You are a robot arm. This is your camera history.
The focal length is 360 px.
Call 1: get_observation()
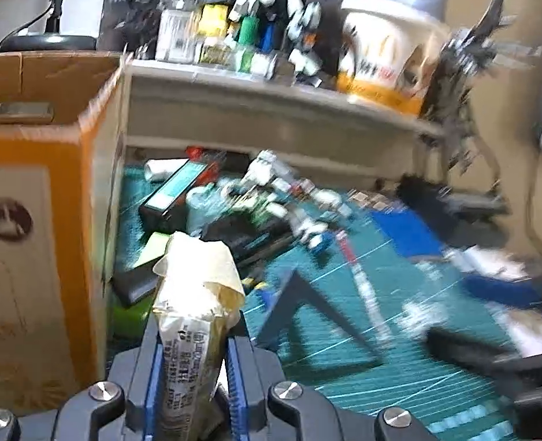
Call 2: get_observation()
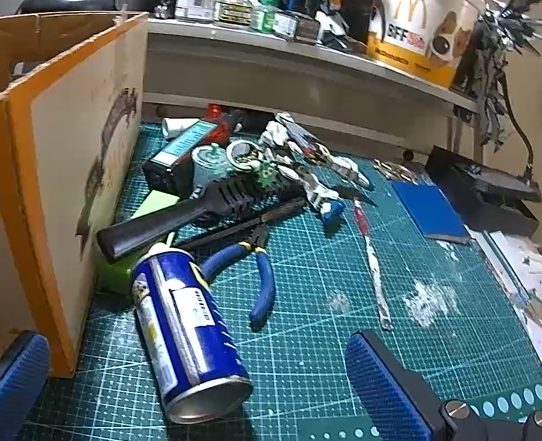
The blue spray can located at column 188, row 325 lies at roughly 16.3 cm from the camera.
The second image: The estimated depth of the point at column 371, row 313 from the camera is 26.5 cm.
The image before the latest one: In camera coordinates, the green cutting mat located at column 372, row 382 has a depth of 23.4 cm.
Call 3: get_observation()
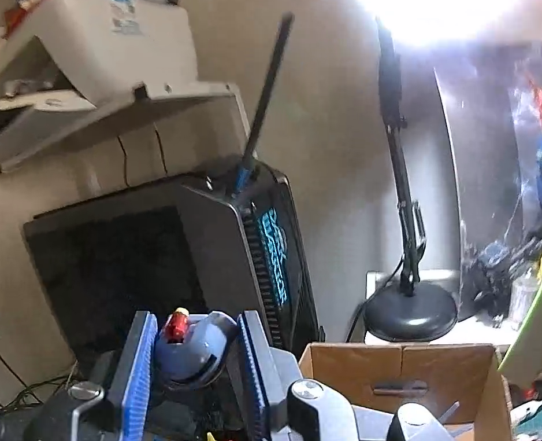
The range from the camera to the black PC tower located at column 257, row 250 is 43.2 cm.
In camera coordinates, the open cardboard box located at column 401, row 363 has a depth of 43.0 cm.
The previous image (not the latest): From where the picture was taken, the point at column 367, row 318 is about 26.0 cm away.
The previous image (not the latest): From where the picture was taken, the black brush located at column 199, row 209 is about 25.7 cm away.
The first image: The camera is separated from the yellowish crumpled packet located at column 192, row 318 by 10.3 cm.
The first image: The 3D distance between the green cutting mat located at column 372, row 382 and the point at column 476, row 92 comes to 76.2 cm.
